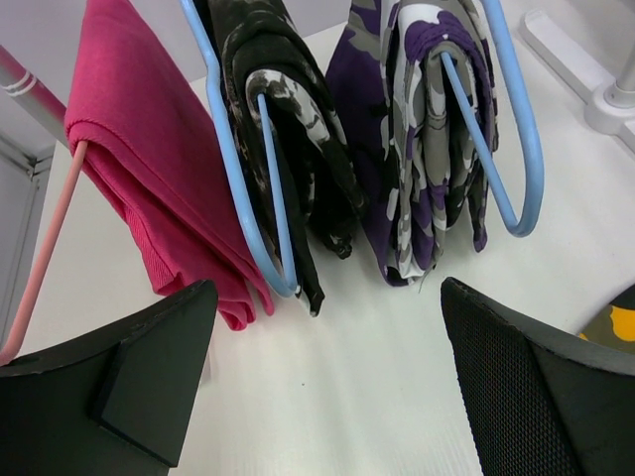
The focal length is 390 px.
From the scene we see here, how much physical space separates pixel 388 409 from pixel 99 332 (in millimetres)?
309

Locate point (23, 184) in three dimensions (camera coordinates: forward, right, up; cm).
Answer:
(69.4, -54.2, 9.7)

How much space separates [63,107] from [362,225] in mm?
293

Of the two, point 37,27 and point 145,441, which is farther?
point 37,27

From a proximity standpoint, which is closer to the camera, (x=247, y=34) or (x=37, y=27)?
(x=247, y=34)

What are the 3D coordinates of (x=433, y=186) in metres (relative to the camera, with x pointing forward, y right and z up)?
(0.274, 0.078, 0.037)

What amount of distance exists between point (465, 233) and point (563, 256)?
0.304 ft

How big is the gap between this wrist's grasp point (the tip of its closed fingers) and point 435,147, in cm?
13.9

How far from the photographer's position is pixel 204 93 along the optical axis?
64.6 cm

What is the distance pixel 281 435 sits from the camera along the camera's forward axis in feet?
1.19

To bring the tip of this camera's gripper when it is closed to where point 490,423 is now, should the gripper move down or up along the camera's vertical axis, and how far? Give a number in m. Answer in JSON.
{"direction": "down", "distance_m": 0.031}

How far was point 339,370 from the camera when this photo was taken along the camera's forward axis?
0.38m

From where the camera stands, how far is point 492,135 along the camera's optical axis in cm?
24.4

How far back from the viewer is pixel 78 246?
551 mm

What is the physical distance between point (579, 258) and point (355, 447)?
275 mm

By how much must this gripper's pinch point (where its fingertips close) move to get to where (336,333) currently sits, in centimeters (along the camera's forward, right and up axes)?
(24.6, 1.4, -7.8)

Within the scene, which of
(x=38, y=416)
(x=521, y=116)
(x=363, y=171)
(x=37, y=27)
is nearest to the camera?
(x=38, y=416)

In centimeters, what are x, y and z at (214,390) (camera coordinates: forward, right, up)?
(39.9, -11.2, -15.7)

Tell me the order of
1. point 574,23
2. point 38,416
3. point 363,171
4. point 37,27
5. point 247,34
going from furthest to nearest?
point 37,27, point 574,23, point 363,171, point 247,34, point 38,416

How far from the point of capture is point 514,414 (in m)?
0.09

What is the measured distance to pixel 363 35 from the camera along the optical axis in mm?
369

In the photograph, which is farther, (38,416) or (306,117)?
(306,117)

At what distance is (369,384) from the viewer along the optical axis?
36.4cm

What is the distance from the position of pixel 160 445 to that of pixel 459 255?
1.159 ft

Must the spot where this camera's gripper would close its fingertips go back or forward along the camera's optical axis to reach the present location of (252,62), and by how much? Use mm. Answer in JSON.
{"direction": "forward", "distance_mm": 58}

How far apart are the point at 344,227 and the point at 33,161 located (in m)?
0.67

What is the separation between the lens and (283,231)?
12.6cm
